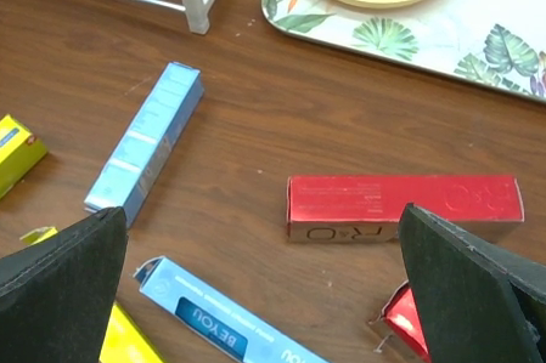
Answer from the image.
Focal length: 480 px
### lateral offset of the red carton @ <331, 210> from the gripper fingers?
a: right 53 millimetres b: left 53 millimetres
a

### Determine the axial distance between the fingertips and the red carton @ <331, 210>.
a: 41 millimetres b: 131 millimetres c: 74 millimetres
b

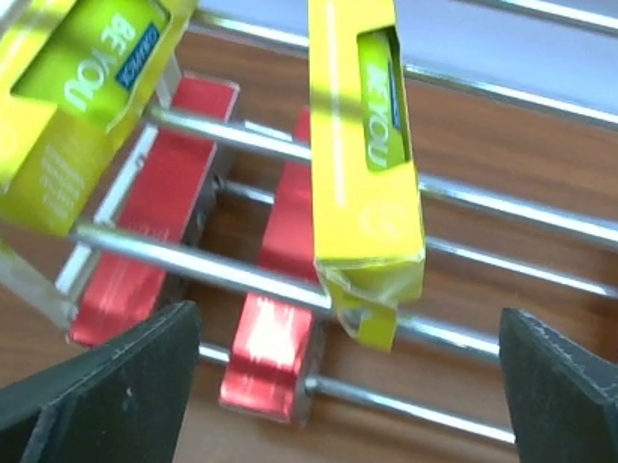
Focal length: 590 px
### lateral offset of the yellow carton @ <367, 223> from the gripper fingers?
right 5 millimetres

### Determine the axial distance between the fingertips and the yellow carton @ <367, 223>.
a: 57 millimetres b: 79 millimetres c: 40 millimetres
c

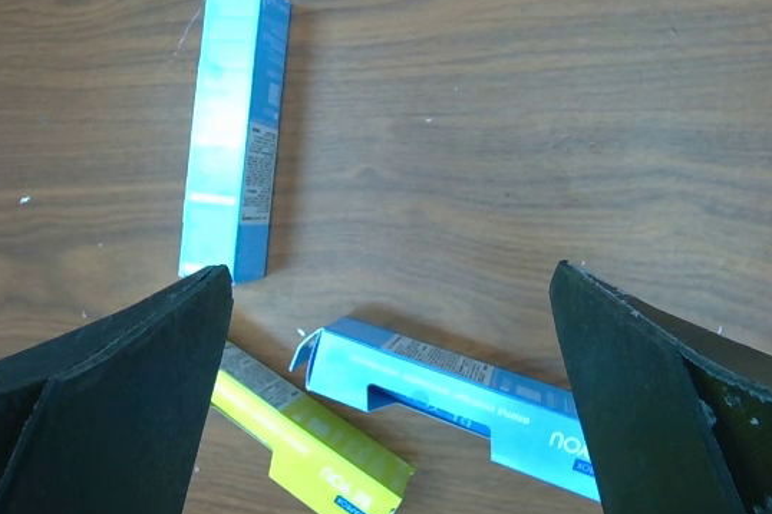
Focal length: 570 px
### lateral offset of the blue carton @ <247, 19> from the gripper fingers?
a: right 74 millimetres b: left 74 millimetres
b

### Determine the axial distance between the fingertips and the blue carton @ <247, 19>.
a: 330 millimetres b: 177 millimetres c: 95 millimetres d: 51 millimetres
b

